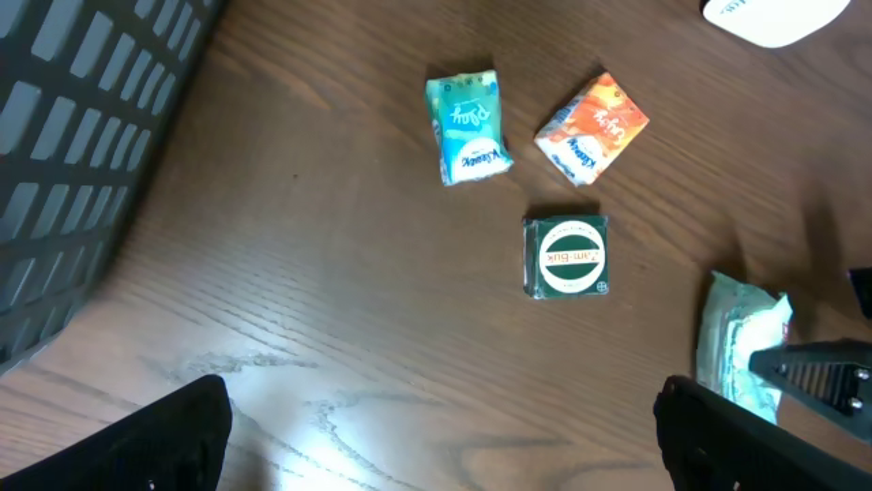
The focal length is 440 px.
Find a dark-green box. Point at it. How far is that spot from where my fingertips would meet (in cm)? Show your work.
Where the fingertips would meet: pixel (435, 403), depth ≈ 9.5 cm
Dark-green box: pixel (564, 239), depth ≈ 34.0 cm
Ahead = object depth − fingertip depth = 34.0 − 9.5 = 24.5 cm
Right of the fingertips ≈ 9.7 cm
Down from the fingertips ≈ -3.9 cm
Distance = √(ahead² + right² + down²) = √(24.5² + 9.7² + (-3.9)²) = 26.6 cm
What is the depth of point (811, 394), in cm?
31.7
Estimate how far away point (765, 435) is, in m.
0.07
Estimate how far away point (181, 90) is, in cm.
30.9
